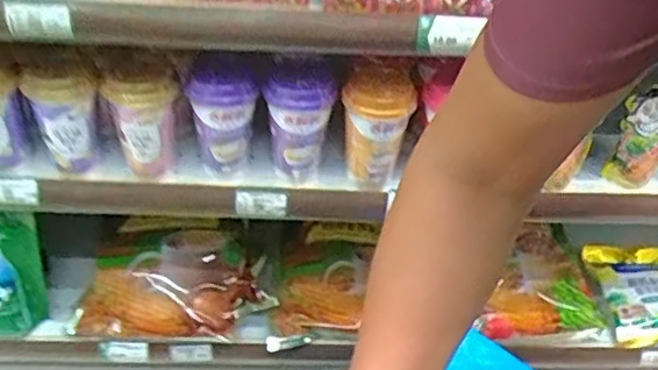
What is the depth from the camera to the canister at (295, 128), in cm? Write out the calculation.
Opposite edges: (315, 58), (283, 178)
Physical size parallel to the image plane ~ 14.8 cm
Apparent size = sqrt((315 - 283)**2 + (178 - 58)**2) = 124 px
Focal length ~ 670 px
Distance = focal length * physical size / apparent size = 670 * 14.8 / 124 = 80.0 cm
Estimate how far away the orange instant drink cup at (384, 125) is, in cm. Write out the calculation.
Opposite edges: (379, 64), (379, 188)
Physical size parallel to the image plane ~ 14.8 cm
Apparent size = 188 - 64 = 124 px
Distance = focal length * physical size / apparent size = 670 * 14.8 / 124 = 80.0 cm
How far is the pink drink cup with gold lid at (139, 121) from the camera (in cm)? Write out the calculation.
Opposite edges: (141, 67), (141, 177)
Physical size parallel to the image plane ~ 12.4 cm
Apparent size = 177 - 67 = 110 px
Distance = focal length * physical size / apparent size = 670 * 12.4 / 110 = 75.5 cm
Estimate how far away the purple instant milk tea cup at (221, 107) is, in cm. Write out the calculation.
Opposite edges: (221, 52), (221, 177)
Physical size parallel to the image plane ~ 14.9 cm
Apparent size = 177 - 52 = 125 px
Distance = focal length * physical size / apparent size = 670 * 14.9 / 125 = 79.9 cm
